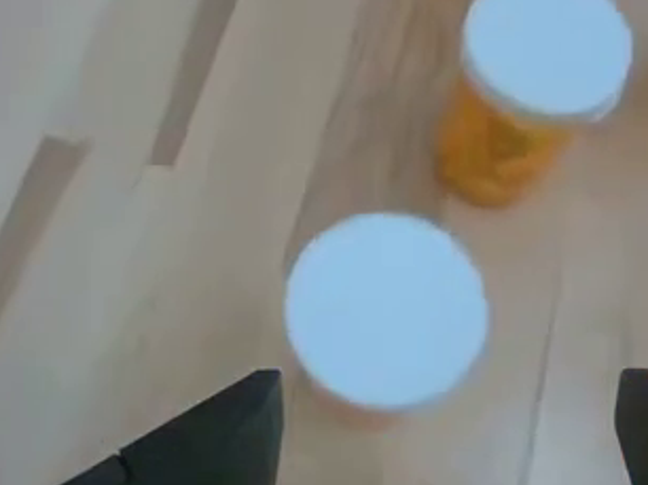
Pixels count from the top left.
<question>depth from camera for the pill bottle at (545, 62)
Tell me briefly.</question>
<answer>Along the camera's viewing axis, the pill bottle at (545, 62) is 0.176 m out.</answer>
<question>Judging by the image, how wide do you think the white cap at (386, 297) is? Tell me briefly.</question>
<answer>To grasp the white cap at (386, 297), the gripper must open about 0.044 m.</answer>
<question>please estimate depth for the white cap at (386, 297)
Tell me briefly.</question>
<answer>In this image, the depth of the white cap at (386, 297) is roughly 0.150 m.</answer>
